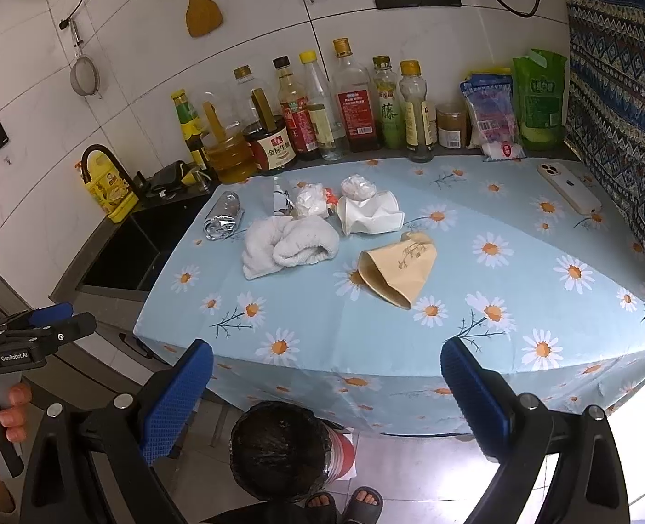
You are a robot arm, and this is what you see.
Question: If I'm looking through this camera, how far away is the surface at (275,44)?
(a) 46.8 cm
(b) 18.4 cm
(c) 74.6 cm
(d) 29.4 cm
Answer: a

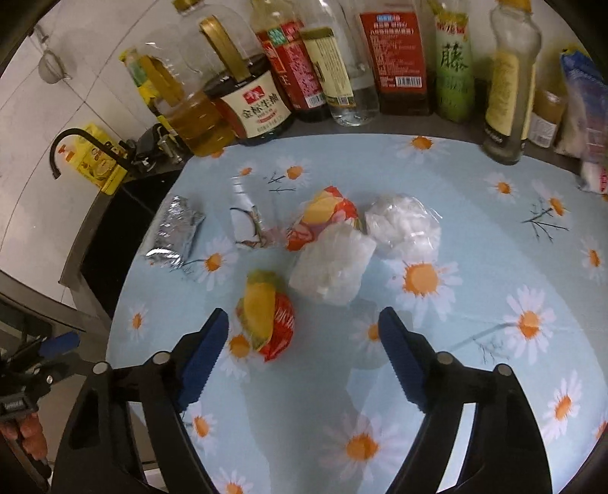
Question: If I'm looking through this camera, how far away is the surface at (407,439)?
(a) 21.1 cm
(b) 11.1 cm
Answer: b

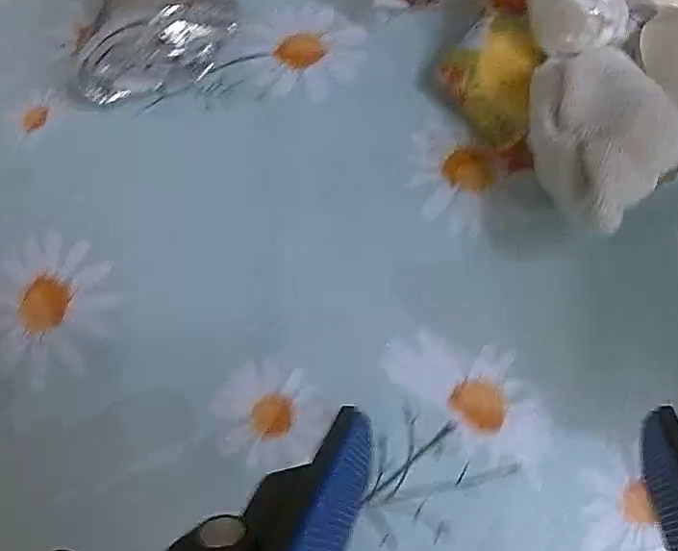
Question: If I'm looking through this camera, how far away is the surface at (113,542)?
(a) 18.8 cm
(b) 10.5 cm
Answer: a

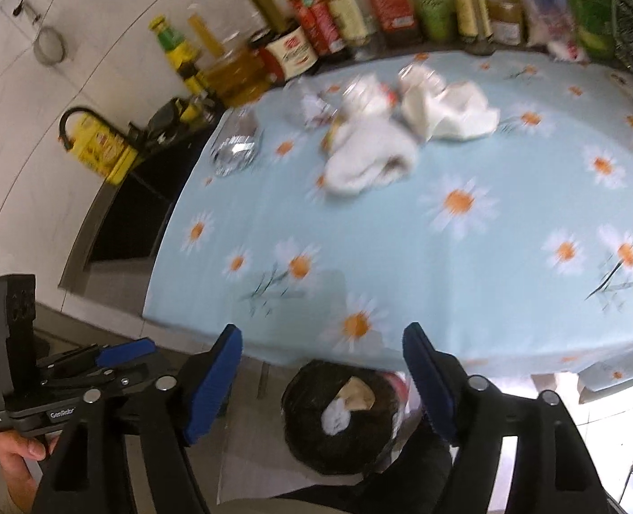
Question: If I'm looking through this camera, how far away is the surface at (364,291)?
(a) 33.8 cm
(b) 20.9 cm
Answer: b

